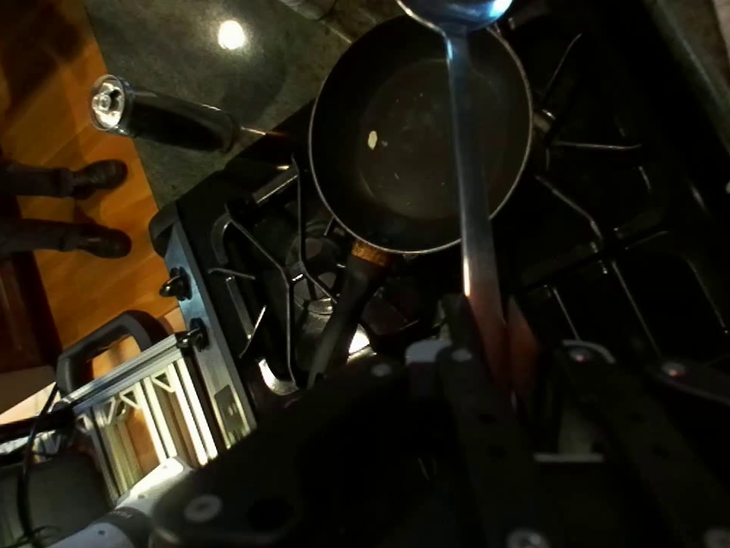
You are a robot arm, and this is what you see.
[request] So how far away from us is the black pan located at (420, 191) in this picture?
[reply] Around 0.50 m.
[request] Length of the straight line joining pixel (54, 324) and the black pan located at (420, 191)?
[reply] Somewhere around 2.16 m.
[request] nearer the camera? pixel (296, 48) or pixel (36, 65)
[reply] The closer one is pixel (296, 48).
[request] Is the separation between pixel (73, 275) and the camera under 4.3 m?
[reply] Yep.
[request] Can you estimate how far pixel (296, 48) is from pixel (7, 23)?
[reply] ~2.30 m
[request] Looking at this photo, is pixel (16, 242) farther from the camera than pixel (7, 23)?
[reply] Nope.
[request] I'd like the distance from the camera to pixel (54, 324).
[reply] It's 2.23 m away.
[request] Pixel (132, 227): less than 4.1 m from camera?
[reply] Yep.
